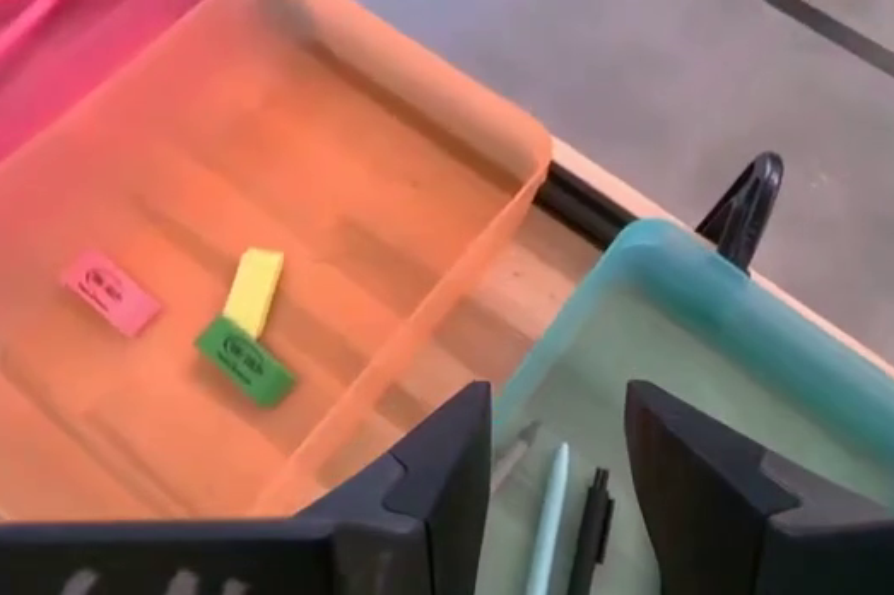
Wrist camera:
**Edge to edge, how wide is the yellow eraser seen at (x=247, y=310)?**
22 millimeters

**What's the physical length of the yellow eraser seen at (x=247, y=310)?
(1) 24 millimeters (2) 44 millimeters**
(2)

**Give your best guess for how wide the green eraser seen at (x=226, y=344) is.**
20 millimeters

**Can the hand, opened 41 millimeters, get around the pink eraser seen at (x=94, y=279)?
(1) No (2) Yes**
(2)

**Work out how long the green eraser seen at (x=226, y=344) is.
(1) 13 millimeters (2) 50 millimeters (3) 25 millimeters**
(2)

**What's the overall length of the pink eraser seen at (x=94, y=279)?
(1) 29 millimeters (2) 50 millimeters**
(2)

